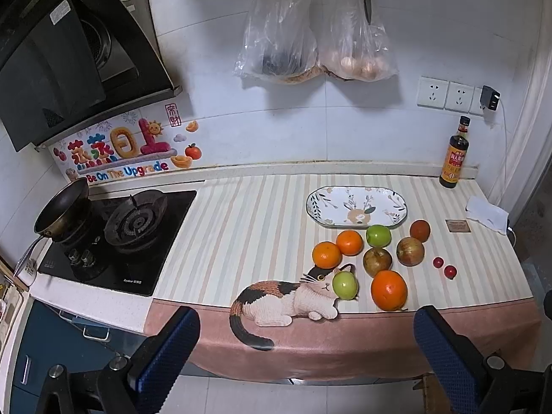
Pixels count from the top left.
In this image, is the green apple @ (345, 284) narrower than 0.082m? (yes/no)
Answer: Yes
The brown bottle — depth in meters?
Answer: Somewhere near 0.630m.
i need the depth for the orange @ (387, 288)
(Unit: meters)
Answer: I'd say 0.463m.
